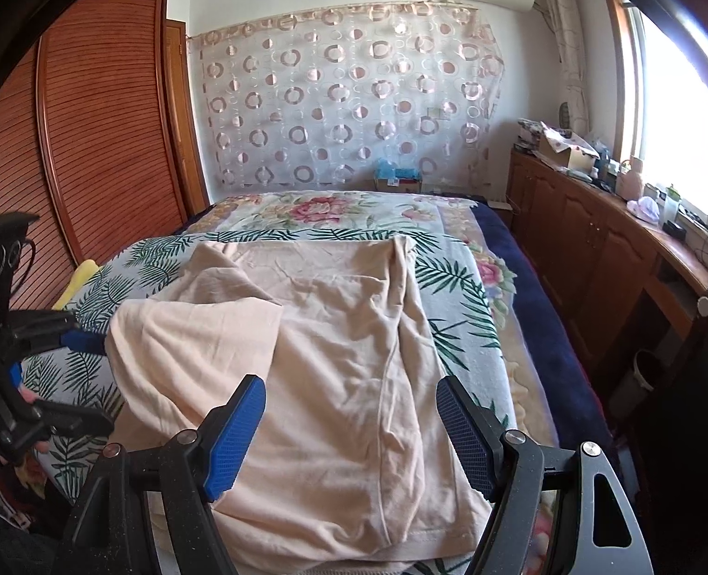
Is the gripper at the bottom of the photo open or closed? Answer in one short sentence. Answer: The gripper is open.
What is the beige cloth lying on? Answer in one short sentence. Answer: The beige cloth is lying on the bed.
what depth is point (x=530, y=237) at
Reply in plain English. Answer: 1.529 m or so.
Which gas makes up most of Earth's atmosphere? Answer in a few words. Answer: Nitrogen gas
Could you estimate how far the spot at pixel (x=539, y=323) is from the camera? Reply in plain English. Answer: Approximately 0.615 m.
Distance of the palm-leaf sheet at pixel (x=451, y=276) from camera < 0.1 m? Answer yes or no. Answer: no
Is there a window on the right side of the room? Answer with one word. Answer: Yes
